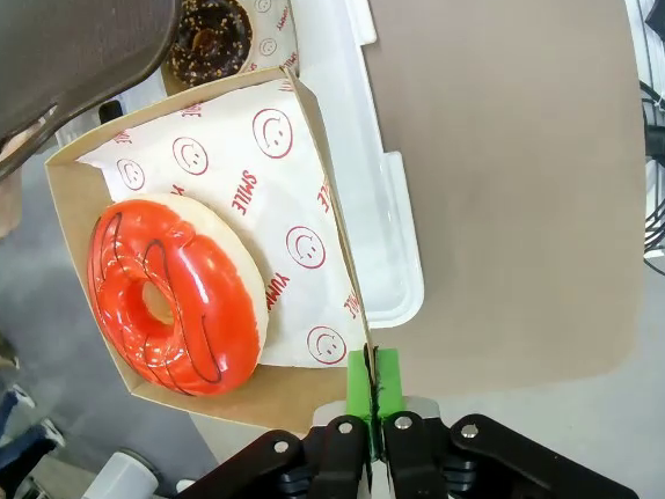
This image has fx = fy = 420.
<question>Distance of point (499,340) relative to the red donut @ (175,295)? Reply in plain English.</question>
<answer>The distance of the red donut @ (175,295) from point (499,340) is about 39.6 cm.</answer>
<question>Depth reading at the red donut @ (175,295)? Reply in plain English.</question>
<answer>The distance between the lens and the red donut @ (175,295) is 14.3 cm.</answer>
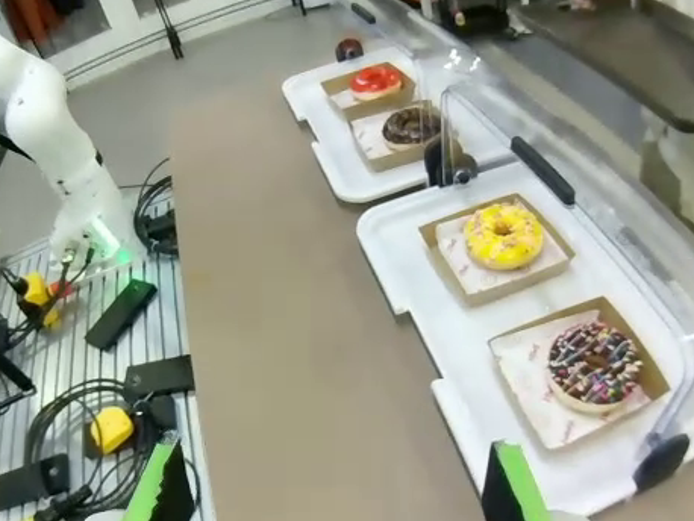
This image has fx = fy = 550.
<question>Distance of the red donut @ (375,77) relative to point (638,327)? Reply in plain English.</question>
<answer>The distance of point (638,327) from the red donut @ (375,77) is about 64.5 cm.</answer>
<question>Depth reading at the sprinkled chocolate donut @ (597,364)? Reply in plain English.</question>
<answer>The distance between the lens and the sprinkled chocolate donut @ (597,364) is 47.8 cm.</answer>
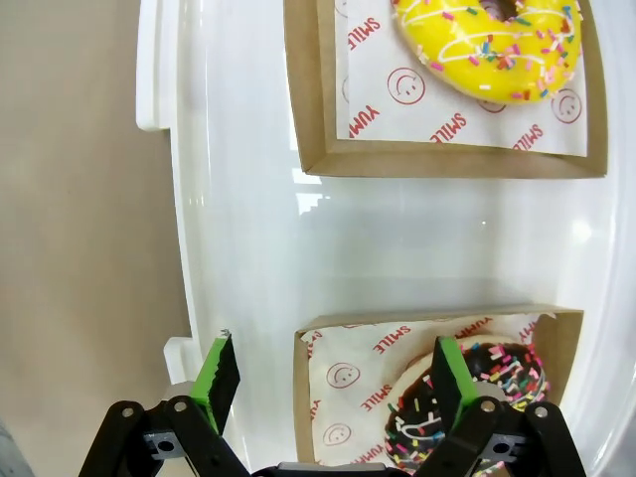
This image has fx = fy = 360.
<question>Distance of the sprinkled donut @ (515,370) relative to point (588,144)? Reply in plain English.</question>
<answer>The distance of point (588,144) from the sprinkled donut @ (515,370) is about 11.7 cm.</answer>
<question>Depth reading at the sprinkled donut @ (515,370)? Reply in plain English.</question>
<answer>The distance between the lens and the sprinkled donut @ (515,370) is 14.8 cm.</answer>
